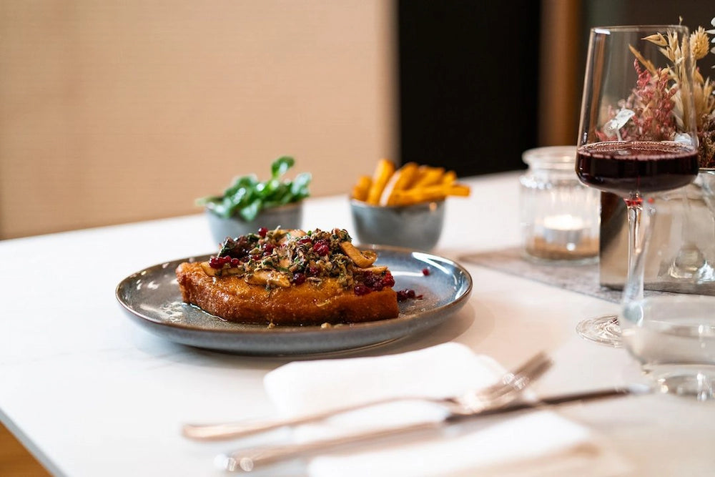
How far is the fork at (453,403) from me, looking through this camera? approximately 30.5 in
Ignore everything else; how wide is the red wine glass at (635,130)? approximately 3.1 in
The metal bowl of fries at (403,204): how wide? approximately 4.2 in
